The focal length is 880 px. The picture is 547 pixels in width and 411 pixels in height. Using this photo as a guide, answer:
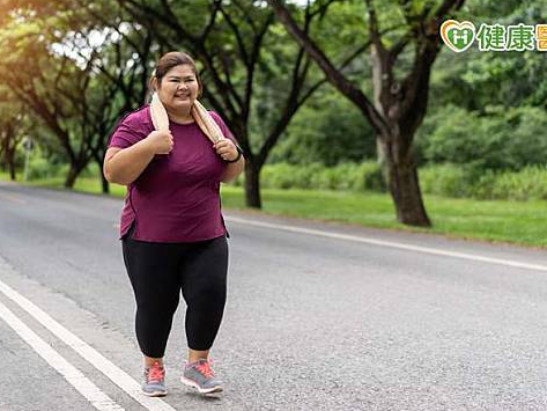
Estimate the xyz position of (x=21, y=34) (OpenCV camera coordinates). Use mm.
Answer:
(-7922, -5378, 27644)

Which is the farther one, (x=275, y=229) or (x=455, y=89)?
(x=455, y=89)

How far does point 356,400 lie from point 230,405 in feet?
2.22

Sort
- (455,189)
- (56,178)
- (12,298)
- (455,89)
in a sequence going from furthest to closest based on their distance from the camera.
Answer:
1. (56,178)
2. (455,89)
3. (455,189)
4. (12,298)

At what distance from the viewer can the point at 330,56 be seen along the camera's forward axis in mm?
28522

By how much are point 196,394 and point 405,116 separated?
12.5 m

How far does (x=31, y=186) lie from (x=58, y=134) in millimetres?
4503

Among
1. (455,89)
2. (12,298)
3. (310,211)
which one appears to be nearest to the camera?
(12,298)

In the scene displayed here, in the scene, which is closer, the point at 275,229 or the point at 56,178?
the point at 275,229

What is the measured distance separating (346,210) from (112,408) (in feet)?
58.0

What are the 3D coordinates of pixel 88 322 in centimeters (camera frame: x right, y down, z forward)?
(-148, 94, 706)

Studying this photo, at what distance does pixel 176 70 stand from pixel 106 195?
27.6 metres

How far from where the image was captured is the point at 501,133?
29.2m

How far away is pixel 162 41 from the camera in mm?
25716

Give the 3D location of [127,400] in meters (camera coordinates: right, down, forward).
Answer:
(-0.79, 1.06, 4.79)

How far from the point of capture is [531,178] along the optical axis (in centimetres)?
2580

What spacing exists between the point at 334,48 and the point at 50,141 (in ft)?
126

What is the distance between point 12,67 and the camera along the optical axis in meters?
36.7

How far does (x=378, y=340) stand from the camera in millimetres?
6177

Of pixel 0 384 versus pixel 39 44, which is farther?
pixel 39 44

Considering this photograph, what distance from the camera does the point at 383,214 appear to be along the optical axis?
1980 centimetres

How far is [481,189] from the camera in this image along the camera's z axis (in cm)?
2748

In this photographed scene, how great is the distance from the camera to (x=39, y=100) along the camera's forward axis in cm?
4254
